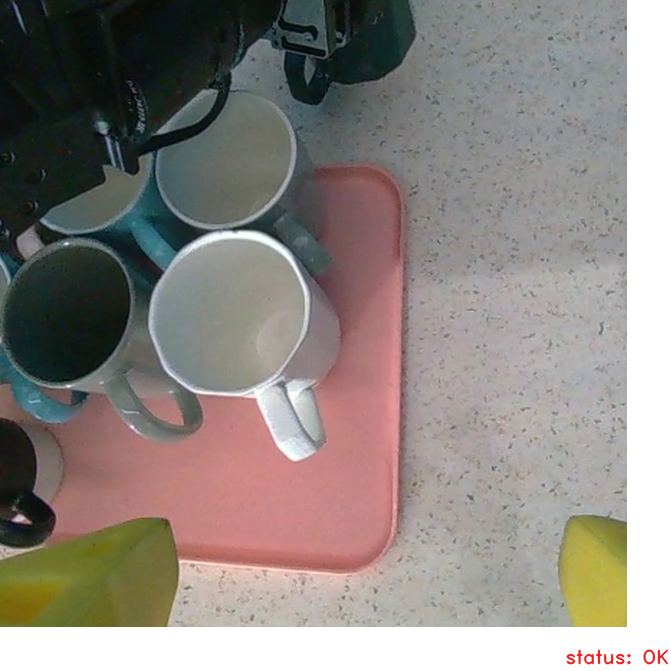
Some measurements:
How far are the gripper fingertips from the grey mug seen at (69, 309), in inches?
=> Looks like 11.6 inches.
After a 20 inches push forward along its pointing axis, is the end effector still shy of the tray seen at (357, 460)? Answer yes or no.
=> no
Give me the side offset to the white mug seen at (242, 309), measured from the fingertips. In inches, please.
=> Should be 2.9 inches left.
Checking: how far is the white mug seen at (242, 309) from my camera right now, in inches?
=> Around 13.6 inches.
